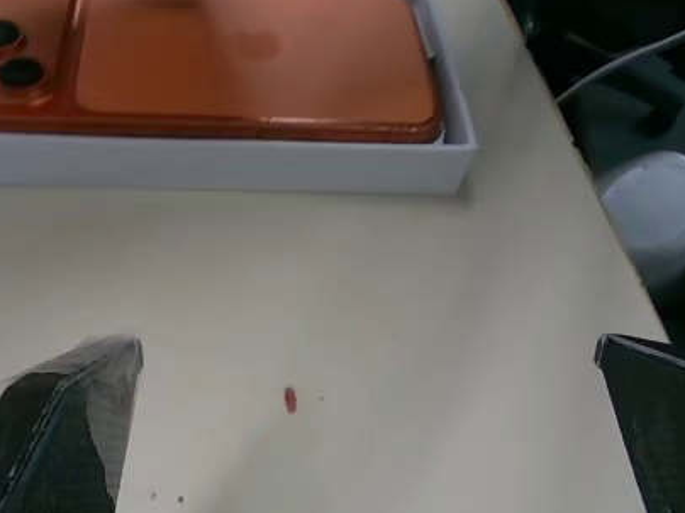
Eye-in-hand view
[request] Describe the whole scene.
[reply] A copper-orange item that looks like a phone, with dark round lenses, lies in a shallow white box on a pale tabletop. Two dark gripper fingers reach in from the lower corners, and there is a small red mark on the table between them. Past the table's right edge is a dark area with a pale cable and a blurry whitish object.
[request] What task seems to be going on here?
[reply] Possibly packing or unpacking a phone.
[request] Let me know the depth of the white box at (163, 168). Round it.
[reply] About 21 centimeters.
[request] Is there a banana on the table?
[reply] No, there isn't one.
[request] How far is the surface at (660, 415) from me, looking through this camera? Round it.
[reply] About 9 centimeters.
